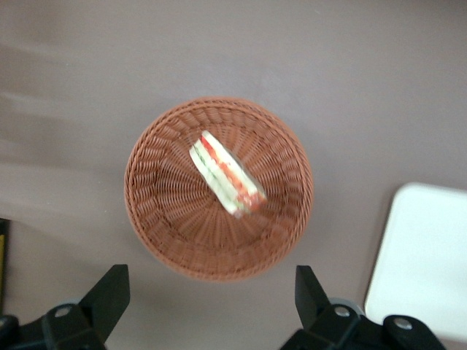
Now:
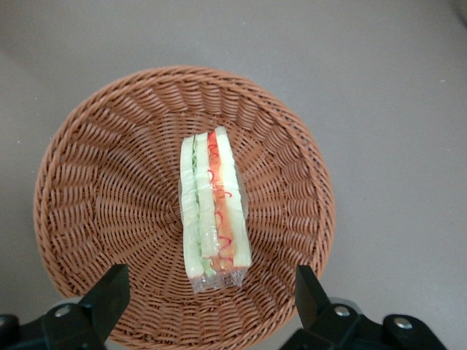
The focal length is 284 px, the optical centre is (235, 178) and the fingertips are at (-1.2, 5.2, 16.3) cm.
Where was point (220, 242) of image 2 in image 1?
[237, 189]
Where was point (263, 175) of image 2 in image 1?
[245, 142]
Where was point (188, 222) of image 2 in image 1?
[216, 189]
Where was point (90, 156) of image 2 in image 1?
[147, 179]
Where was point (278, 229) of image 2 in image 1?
[275, 166]
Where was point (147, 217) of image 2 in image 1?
[191, 198]
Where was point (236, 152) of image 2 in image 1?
[222, 138]
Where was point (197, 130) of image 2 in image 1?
[193, 141]
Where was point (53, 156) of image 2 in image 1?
[128, 188]
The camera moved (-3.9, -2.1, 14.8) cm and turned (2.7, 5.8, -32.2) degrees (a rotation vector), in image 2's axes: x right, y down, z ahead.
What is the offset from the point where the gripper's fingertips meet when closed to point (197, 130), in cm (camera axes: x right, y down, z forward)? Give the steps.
In image 1: (193, 141)
Lens distortion: small
Without the rotation = (193, 141) rotated by (-2.7, -5.8, 32.2) degrees = (188, 129)
Shift in x = 188 - 197 = -9 px, too small to triangulate
Depth by eye ≈ 30.6 cm
Right of the camera = (x - centre x) × depth / focal length = (197 - 235) × 30.6 / 284 = -4.1 cm
Down from the camera = (y - centre y) × depth / focal length = (130 - 178) × 30.6 / 284 = -5.2 cm
Offset = (right, down, depth) - fingertips = (-4.1, -5.2, 30.6) - (-1.2, 5.2, 16.3) = (-2.9, -10.4, 14.3) cm
Between the fingers? no
